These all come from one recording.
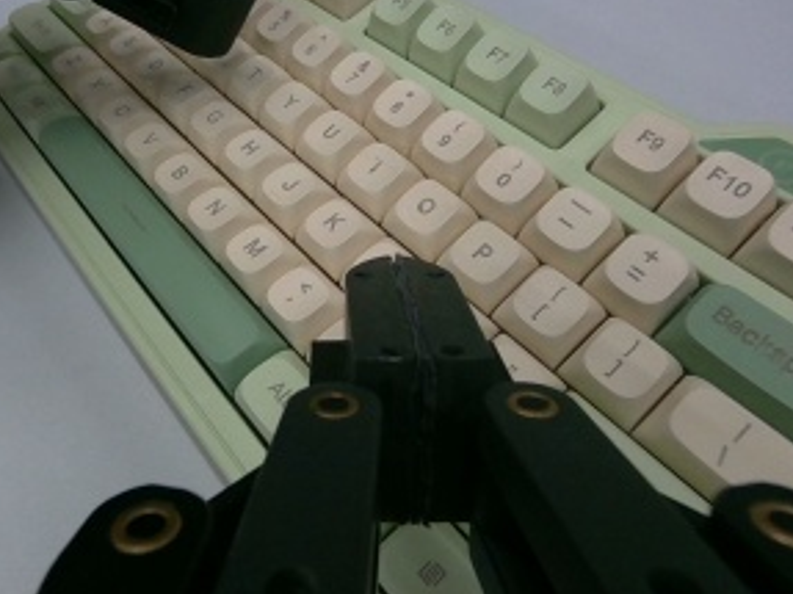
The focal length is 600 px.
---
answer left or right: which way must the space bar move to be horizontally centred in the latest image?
Right
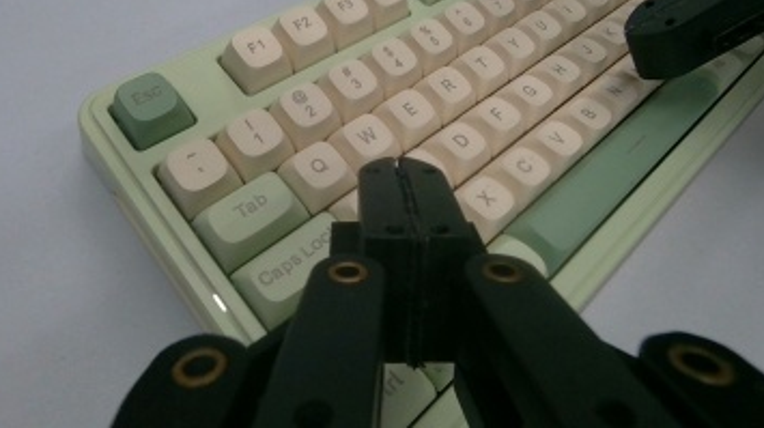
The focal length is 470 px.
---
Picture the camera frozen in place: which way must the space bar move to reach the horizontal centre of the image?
Left
